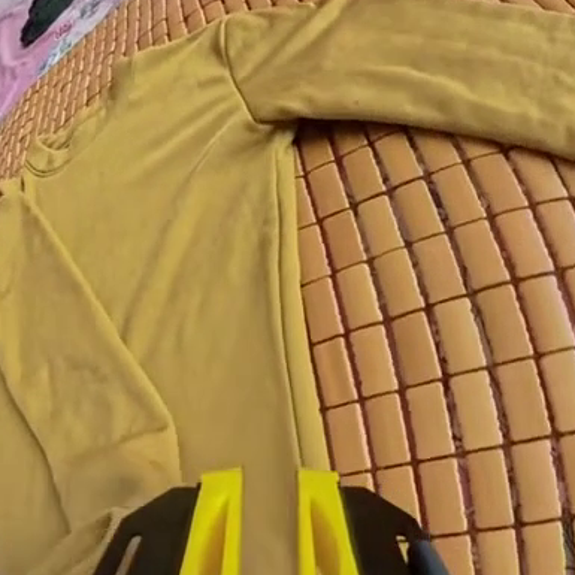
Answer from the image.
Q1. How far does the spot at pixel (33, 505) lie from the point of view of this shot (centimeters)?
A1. Approx. 33.3 centimeters

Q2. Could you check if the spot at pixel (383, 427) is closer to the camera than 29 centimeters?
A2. Yes

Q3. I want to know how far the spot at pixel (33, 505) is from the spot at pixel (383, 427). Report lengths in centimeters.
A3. Approx. 36.1 centimeters

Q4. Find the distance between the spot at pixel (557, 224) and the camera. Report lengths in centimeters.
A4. Approx. 20.3 centimeters

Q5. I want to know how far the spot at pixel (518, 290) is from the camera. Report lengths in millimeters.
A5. Approx. 200 millimeters

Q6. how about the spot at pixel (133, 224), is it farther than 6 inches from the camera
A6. Yes

